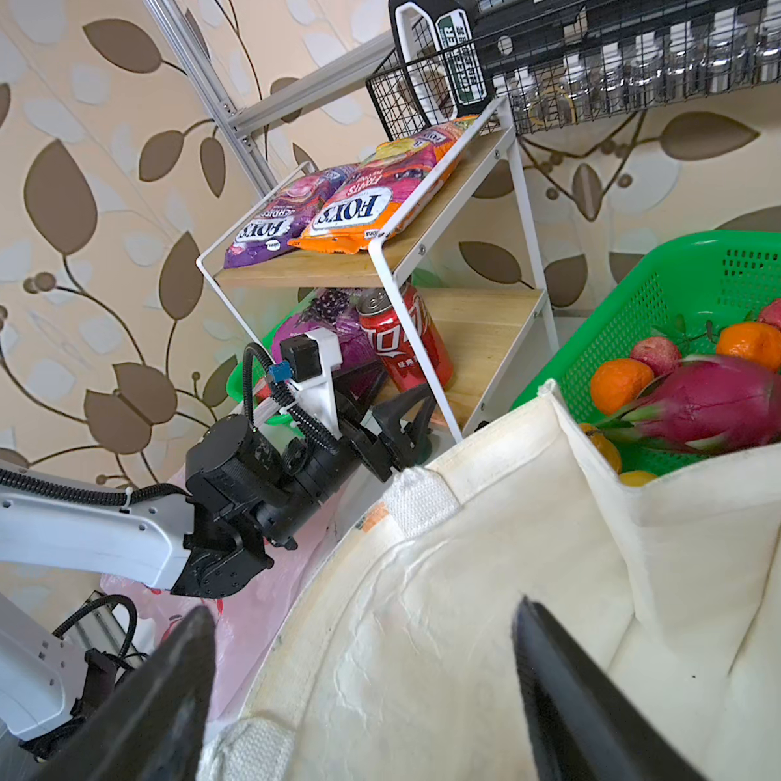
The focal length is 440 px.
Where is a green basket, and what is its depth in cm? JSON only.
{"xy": [716, 274], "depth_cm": 53.5}
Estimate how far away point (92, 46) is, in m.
0.683
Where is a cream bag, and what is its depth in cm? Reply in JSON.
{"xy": [721, 581], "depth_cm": 24.4}
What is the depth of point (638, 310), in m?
0.542
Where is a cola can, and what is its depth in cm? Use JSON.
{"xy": [391, 345], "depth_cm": 42.0}
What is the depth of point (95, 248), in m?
0.716
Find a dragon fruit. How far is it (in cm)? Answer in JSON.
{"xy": [721, 405], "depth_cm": 40.3}
